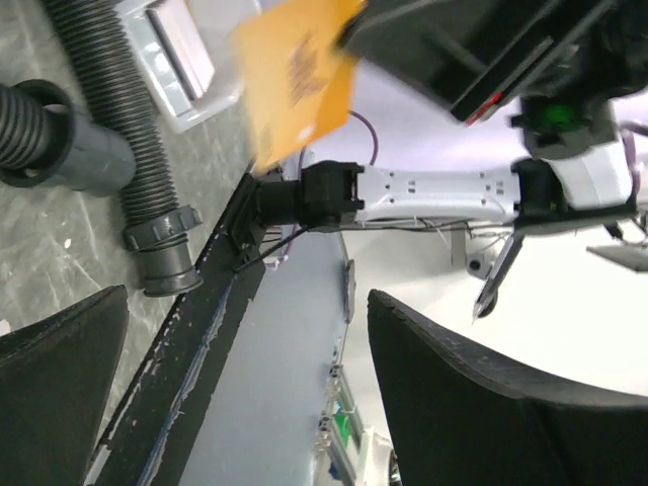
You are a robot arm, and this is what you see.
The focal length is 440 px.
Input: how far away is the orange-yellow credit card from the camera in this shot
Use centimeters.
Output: About 17.3 centimeters
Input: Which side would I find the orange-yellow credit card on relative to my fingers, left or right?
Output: Right
